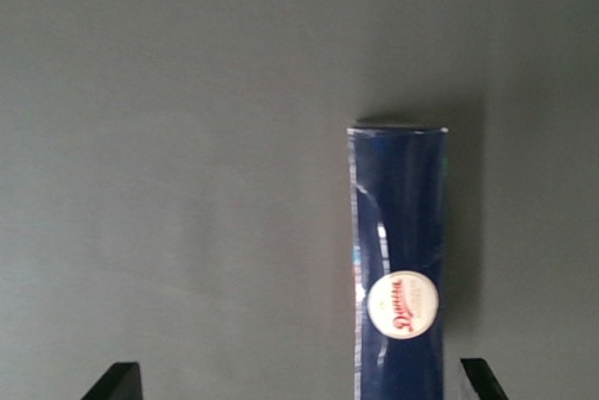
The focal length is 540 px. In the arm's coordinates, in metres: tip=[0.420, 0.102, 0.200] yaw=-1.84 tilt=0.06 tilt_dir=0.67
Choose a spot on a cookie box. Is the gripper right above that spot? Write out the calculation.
Cookie box: pixel (401, 306)
Going straight down, the gripper lands at: (329, 229)
Error right in the image: about 0.038 m
Error up in the image: about -0.008 m
Image right, in the arm's axes = (cos(yaw), sin(yaw)) = (cos(-1.84), sin(-1.84)) = (-0.266, -0.964)
Image up, in the arm's axes = (-sin(yaw), cos(yaw)) = (0.964, -0.266)
Move = error right * image right + error up * image up = 0.038 * (-0.266, -0.964) + (-0.008) * (0.964, -0.266) = (-0.018, -0.035) m
New position = tip + move = (0.420, 0.102) + (-0.018, -0.035) = (0.402, 0.067) m
Length of the move = sqrt((-0.018)^2 + (-0.035)^2) = 0.039 m
Lined up (within 0.02 m)? 0.039 >= 0.02, so no
